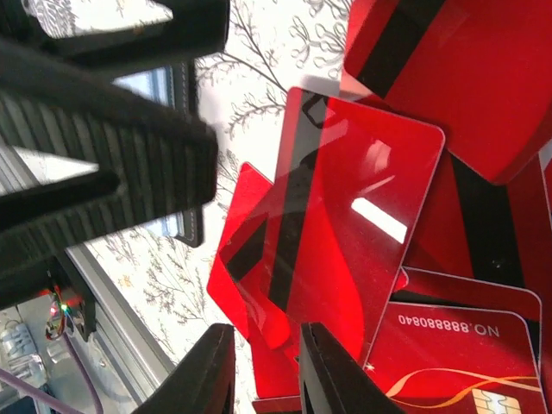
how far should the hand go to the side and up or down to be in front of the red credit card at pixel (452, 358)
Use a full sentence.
To line the gripper up with the red credit card at pixel (452, 358), it should move 5.0 cm to the right and 0.9 cm down.
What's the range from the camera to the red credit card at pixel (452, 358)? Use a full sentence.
In camera coordinates, the red credit card at pixel (452, 358) has a depth of 10.2 cm.
